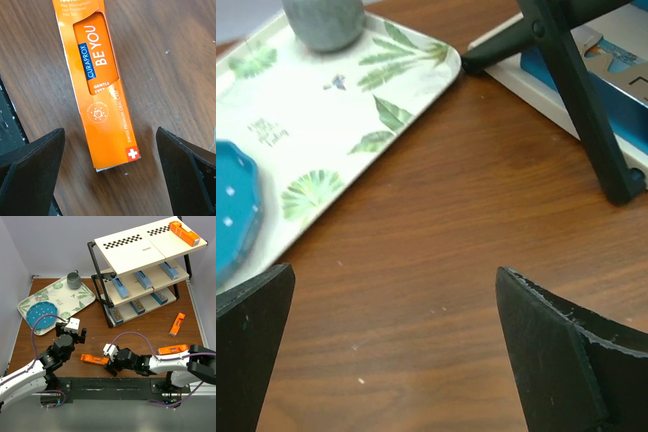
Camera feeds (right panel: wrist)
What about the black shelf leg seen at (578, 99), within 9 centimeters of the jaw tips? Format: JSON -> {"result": false}
